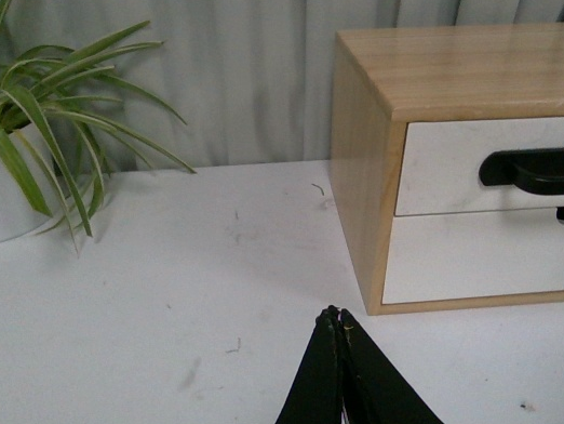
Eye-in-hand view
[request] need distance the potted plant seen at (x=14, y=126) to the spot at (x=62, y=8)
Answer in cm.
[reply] 16
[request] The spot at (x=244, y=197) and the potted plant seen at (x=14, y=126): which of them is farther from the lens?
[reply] spot at (x=244, y=197)
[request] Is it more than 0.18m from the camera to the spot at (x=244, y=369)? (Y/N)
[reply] Y.
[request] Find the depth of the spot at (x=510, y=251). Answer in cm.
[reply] 37
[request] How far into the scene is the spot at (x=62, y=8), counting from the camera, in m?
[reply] 0.53
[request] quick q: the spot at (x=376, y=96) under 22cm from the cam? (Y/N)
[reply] N.
